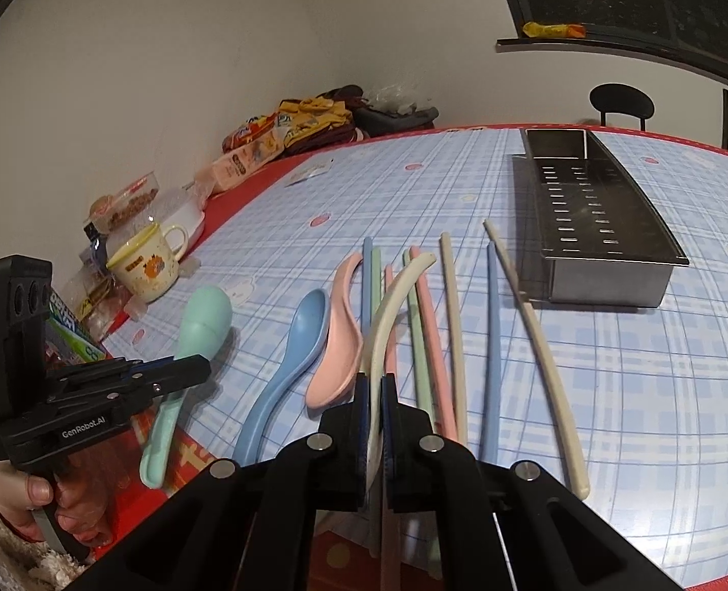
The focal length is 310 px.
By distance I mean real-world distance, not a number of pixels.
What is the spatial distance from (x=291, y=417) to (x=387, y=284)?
0.385ft

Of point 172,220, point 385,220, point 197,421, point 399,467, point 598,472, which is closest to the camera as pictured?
point 399,467

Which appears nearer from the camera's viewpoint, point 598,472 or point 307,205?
point 598,472

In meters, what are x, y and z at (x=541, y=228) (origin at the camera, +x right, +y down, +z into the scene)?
(0.107, -0.041, 0.165)

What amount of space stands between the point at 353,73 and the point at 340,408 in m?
1.483

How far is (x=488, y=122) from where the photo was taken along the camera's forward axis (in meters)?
1.079

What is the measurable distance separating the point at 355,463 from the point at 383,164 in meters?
0.466

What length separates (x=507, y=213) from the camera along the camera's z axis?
260 mm

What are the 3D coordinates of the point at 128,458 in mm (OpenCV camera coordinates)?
(-196, 132, 176)

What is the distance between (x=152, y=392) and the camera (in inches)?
5.59

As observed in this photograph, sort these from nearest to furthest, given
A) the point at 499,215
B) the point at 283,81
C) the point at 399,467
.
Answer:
the point at 399,467 → the point at 499,215 → the point at 283,81

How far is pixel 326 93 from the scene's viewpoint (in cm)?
110.1

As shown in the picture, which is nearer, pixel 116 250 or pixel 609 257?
pixel 609 257

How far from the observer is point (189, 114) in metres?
0.705

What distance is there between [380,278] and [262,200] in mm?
384

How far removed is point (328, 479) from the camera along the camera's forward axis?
0.069m

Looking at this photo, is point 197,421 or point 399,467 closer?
point 399,467

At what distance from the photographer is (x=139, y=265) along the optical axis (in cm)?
33.5

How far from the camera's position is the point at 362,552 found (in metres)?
0.103

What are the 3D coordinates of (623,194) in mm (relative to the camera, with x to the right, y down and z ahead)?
(222, -88, 189)

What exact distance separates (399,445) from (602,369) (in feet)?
0.411

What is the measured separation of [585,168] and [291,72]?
3.871 feet

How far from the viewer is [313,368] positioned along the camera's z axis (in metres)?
0.196
